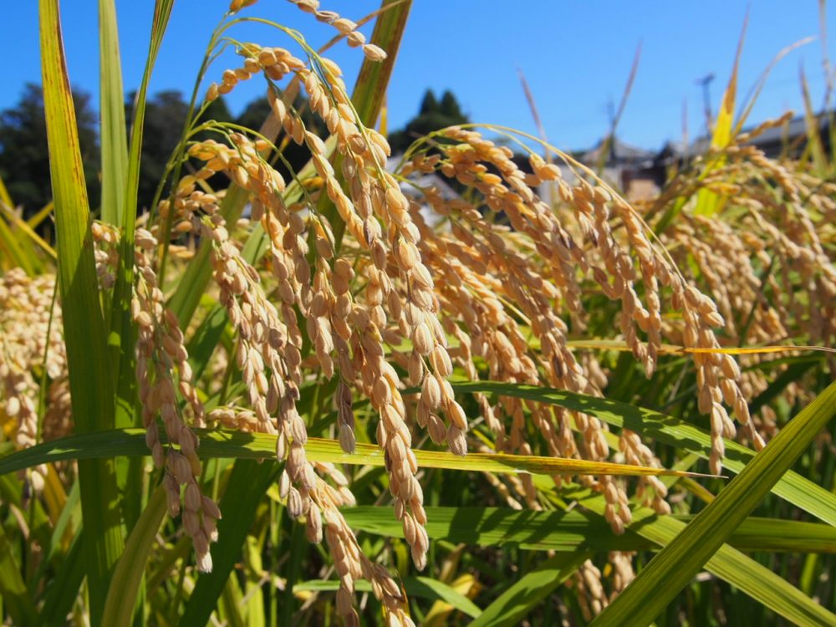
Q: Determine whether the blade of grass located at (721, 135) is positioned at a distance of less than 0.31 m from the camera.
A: no
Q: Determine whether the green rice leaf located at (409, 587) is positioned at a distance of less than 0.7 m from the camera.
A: yes
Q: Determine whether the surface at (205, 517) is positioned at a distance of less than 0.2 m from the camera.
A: no
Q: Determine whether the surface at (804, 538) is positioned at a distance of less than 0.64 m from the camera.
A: yes
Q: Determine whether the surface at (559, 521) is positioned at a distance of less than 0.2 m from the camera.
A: no
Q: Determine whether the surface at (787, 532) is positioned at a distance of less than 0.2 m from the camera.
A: no
